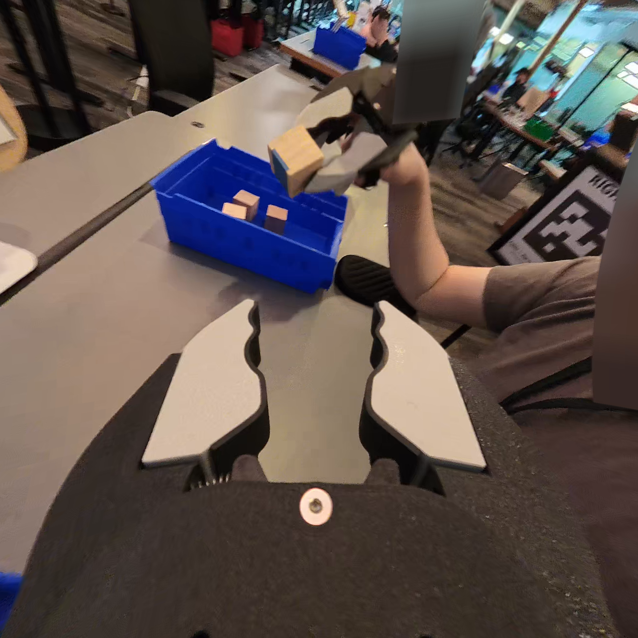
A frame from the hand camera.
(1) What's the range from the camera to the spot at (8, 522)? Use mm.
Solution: Roughly 220 mm.
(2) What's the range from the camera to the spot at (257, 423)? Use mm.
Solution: Roughly 70 mm.
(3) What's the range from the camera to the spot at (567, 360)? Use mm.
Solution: Roughly 320 mm.
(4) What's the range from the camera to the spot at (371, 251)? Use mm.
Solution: Roughly 653 mm.
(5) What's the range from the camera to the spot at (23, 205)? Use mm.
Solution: Roughly 399 mm.
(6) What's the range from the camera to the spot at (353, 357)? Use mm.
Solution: Roughly 440 mm.
